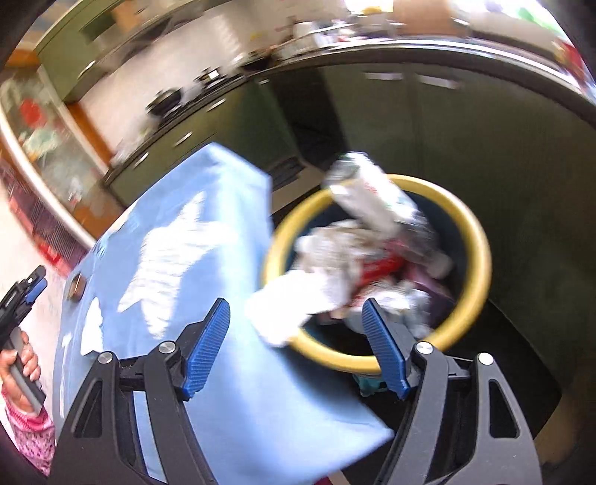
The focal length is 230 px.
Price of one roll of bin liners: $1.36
I'd like the distance from the camera to the yellow-rimmed bin at (x=477, y=239). In meters, please.
0.166 m.
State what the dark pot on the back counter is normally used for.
It is normally used for cooking food.
How much farther from the viewer is the surface at (x=405, y=77) than the point at (x=298, y=295) (meters)?
0.164 m.
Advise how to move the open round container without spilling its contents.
Keep it upright and level.
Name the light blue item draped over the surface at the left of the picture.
A tablecloth.
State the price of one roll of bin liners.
$1.36
